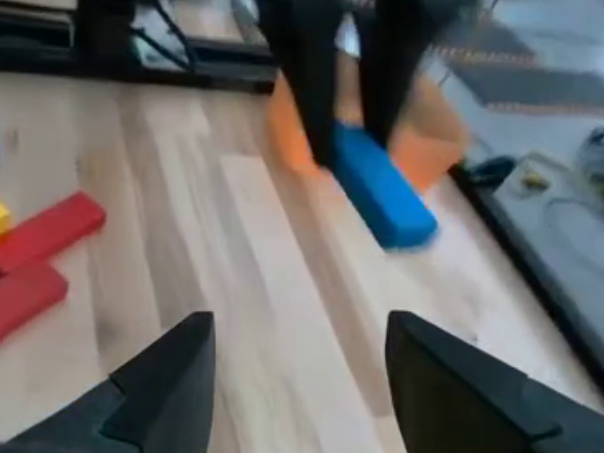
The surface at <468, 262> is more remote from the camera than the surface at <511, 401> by 457 millimeters.
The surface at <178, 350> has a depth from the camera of 84 millimeters.
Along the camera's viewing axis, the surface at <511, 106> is 2988 millimeters out.
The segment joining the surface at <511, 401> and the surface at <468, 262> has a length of 476 millimeters.
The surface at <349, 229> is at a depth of 498 millimeters.
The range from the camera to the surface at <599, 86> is 3664 millimeters.
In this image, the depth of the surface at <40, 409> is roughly 288 millimeters.
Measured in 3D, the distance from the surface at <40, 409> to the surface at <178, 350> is 257 millimeters.
